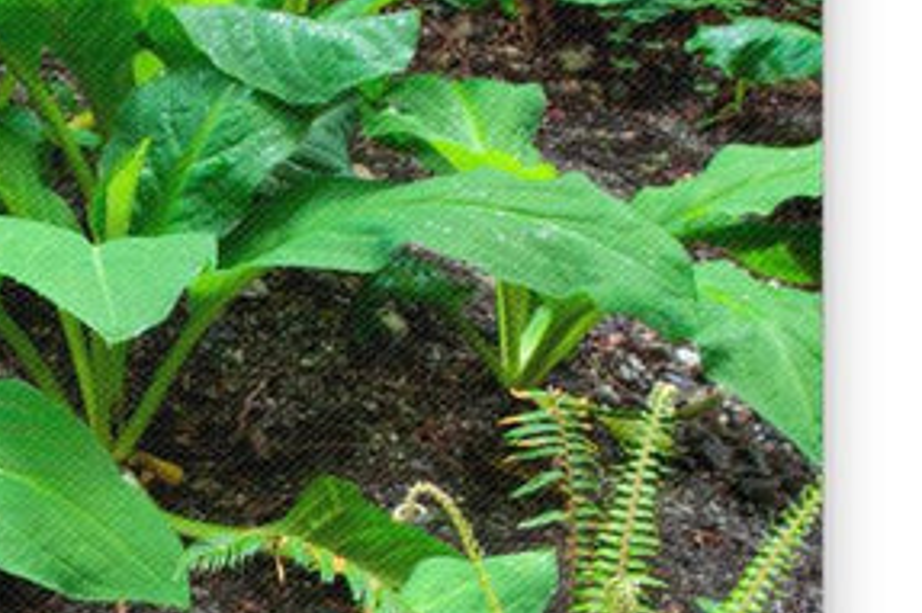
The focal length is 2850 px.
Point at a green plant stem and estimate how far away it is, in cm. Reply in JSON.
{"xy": [171, 367], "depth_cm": 236.5}
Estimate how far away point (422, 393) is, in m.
2.39
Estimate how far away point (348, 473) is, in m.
2.35
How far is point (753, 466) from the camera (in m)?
2.30
